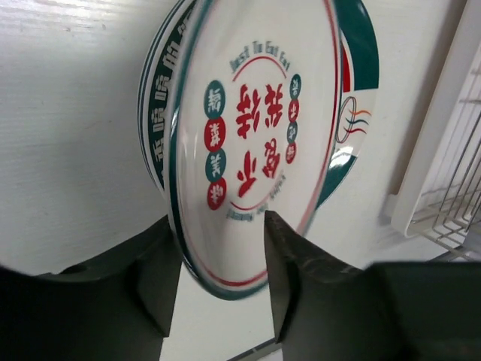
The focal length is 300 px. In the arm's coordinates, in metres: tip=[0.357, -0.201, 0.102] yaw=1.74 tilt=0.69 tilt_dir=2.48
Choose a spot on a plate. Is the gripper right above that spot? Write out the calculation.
Plate: at (254, 104)
Spot straight below the gripper: (224, 216)
Error right in the picture ≈ 0.028 m
Error up in the picture ≈ 0.050 m
Picture right, in the arm's axes = (cos(yaw), sin(yaw)) = (cos(1.74), sin(1.74)) = (-0.168, 0.986)
Picture up, in the arm's axes = (-sin(yaw), cos(yaw)) = (-0.986, -0.168)
Move = error right · picture right + error up · picture up = 0.028 · (-0.168, 0.986) + 0.050 · (-0.986, -0.168) = (-0.054, 0.019) m
Target = tip + move = (0.357, -0.201) + (-0.054, 0.019) = (0.303, -0.182) m
Length of the move = √((-0.054)² + 0.019²) = 0.057 m
Lined up (within 0.02 m)? 0.057 ≥ 0.02, so no
